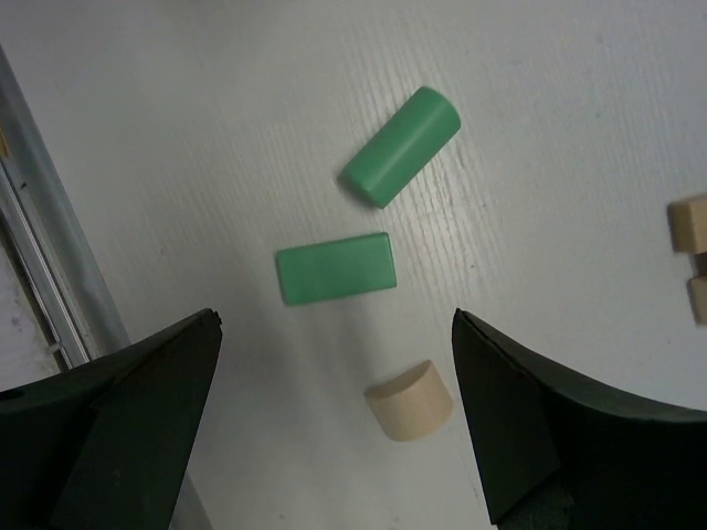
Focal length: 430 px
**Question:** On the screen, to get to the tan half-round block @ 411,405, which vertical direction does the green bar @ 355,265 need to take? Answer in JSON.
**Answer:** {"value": "down"}

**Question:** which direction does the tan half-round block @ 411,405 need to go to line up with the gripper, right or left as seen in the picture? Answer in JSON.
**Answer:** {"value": "left"}

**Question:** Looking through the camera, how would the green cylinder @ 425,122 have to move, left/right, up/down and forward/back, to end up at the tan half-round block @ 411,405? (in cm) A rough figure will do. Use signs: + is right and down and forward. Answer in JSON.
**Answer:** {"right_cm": 0, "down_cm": 15, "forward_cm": 2}

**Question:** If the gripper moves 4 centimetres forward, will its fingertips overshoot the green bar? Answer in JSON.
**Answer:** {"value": false}

